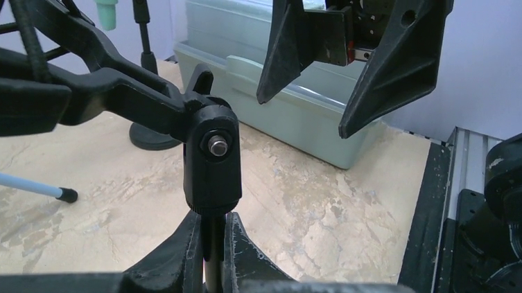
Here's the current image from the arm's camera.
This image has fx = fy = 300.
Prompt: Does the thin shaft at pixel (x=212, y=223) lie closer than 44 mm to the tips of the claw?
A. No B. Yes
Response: B

